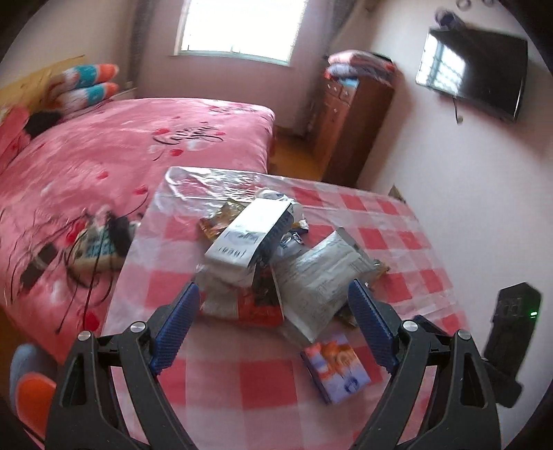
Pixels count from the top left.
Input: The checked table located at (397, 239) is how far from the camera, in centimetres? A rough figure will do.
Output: approx. 40 cm
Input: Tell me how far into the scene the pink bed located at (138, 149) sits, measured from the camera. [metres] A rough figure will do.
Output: approx. 0.64 m
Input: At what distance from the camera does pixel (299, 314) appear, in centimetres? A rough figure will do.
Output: approx. 22 cm
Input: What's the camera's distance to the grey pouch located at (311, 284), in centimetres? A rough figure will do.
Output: approx. 23 cm
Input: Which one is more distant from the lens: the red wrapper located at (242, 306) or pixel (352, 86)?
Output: pixel (352, 86)
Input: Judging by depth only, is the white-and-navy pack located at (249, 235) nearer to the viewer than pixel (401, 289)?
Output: yes
